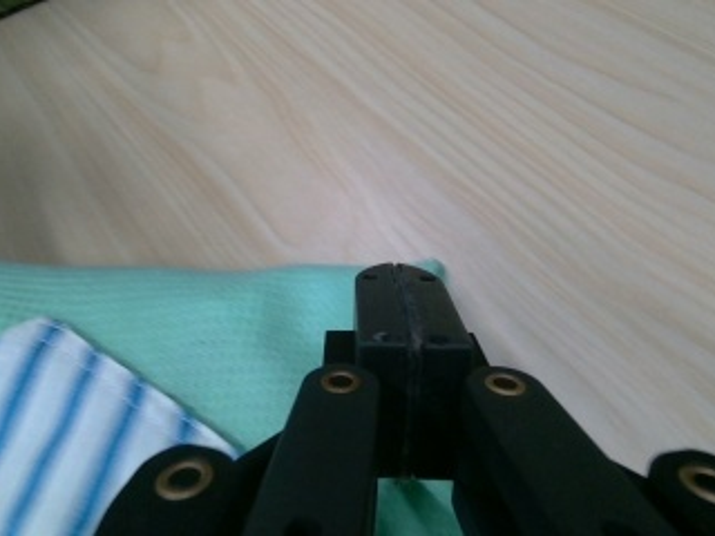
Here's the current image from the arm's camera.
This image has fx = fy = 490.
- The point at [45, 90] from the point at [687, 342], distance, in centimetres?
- 25.8 cm
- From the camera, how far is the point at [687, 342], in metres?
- 0.135 m
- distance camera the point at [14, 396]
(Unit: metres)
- 0.132 m
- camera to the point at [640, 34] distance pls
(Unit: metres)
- 0.198 m
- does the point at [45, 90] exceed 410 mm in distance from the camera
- no
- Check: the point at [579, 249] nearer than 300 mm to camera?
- yes
